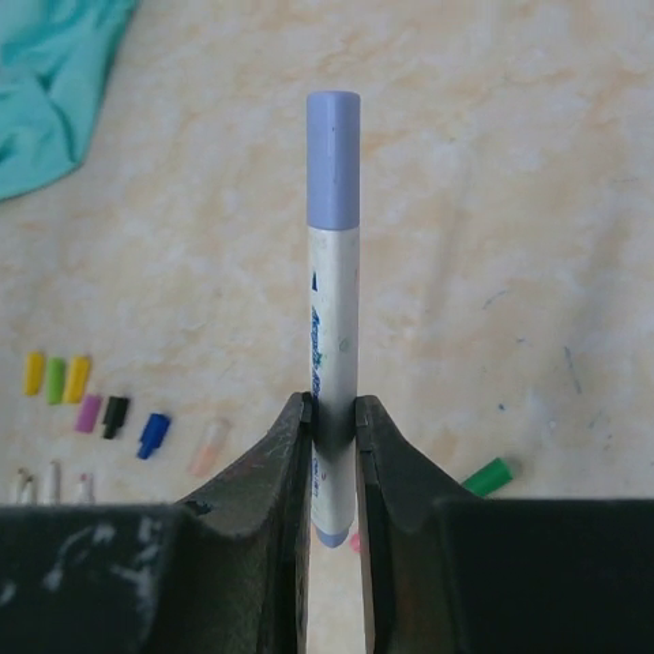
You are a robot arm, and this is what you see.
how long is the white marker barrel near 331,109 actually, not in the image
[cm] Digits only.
12.3
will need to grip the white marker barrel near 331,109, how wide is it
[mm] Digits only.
12
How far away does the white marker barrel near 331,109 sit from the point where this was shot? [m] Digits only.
0.117
